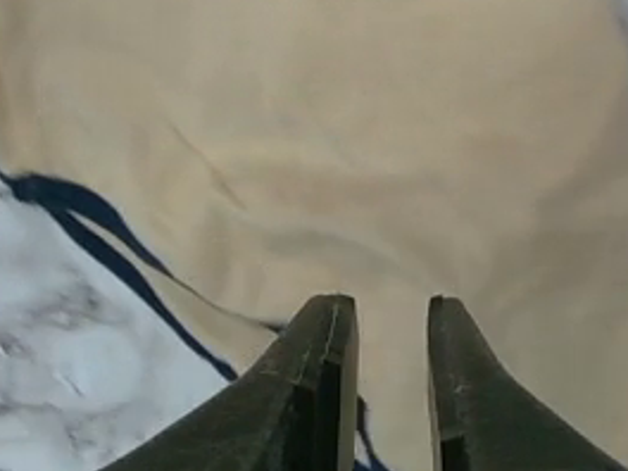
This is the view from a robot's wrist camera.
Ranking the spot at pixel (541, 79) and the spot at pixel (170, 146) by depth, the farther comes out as the spot at pixel (170, 146).
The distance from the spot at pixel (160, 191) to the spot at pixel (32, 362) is 81 mm.
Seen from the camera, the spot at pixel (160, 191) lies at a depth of 252 mm.
